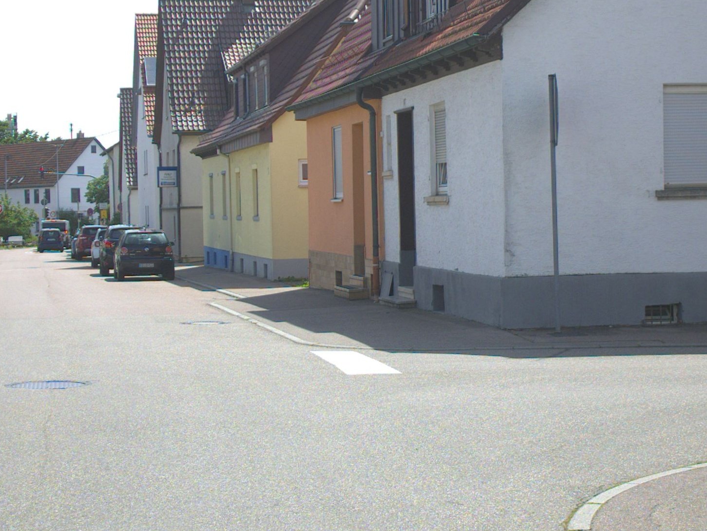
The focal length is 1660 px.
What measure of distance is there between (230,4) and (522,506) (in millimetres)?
60063

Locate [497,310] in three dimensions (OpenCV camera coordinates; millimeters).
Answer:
(1930, 597, 22351)

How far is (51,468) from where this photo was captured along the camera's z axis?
10298 millimetres

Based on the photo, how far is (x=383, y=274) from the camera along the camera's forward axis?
96.9 ft

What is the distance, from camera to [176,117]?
235 feet

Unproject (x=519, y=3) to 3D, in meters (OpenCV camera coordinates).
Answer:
(2.16, -3.38, 21.65)

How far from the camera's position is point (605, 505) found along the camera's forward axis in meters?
9.24

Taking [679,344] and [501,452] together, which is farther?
[679,344]

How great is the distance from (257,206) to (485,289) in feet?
82.5

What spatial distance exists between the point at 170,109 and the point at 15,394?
64.8 metres

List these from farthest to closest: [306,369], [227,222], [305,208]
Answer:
1. [227,222]
2. [305,208]
3. [306,369]

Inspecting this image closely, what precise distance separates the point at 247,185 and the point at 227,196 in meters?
5.94

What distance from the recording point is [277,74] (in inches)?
1820

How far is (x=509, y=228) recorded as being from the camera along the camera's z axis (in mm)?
21839

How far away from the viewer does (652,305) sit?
71.2 feet

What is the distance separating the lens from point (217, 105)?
6460 centimetres

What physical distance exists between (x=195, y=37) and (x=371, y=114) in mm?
37320

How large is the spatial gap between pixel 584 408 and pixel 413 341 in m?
7.46

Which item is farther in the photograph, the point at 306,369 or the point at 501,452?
the point at 306,369

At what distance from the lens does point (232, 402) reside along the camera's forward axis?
1398 centimetres

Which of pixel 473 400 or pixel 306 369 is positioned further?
pixel 306 369

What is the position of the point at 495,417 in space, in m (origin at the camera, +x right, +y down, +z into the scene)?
(1.09, 1.16, 12.81)

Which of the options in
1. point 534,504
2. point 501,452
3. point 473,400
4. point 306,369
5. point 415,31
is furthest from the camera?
point 415,31
